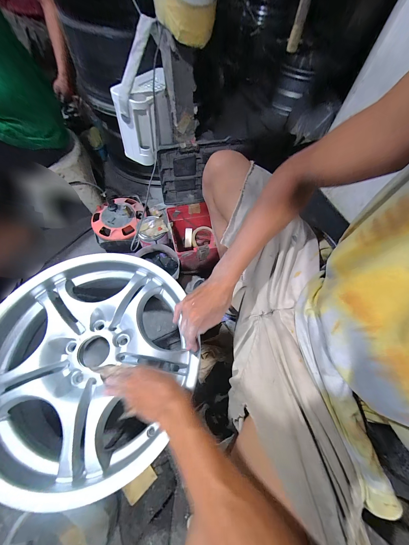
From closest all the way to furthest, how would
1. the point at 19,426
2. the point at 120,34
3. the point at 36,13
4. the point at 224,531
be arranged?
the point at 224,531, the point at 19,426, the point at 120,34, the point at 36,13

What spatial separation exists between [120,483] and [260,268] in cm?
44.1

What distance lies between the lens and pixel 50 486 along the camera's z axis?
1.101 ft

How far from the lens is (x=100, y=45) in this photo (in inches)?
19.91

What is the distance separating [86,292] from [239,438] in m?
0.522

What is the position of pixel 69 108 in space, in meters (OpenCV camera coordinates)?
(-0.672, -0.813, 1.014)

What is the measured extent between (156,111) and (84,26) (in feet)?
1.130

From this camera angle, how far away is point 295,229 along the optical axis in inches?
16.70

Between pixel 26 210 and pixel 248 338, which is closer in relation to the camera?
pixel 248 338

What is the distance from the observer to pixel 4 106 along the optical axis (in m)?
0.504

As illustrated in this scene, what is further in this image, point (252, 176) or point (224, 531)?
point (252, 176)

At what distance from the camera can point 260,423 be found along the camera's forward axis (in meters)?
0.316

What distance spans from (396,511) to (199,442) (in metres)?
0.257

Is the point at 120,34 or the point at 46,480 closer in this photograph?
the point at 46,480

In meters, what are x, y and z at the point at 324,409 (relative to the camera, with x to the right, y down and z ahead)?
(0.170, 0.194, 0.291)

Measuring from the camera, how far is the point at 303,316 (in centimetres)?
32.4

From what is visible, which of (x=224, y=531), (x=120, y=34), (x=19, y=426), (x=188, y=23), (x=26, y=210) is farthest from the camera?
(x=26, y=210)

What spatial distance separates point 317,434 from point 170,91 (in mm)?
698

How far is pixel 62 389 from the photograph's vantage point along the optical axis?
16.23 inches

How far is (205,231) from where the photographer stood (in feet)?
2.693

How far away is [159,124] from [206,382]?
0.720 meters

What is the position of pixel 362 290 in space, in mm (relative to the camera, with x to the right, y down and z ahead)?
(175, 20, 226)

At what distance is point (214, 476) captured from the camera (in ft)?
0.707
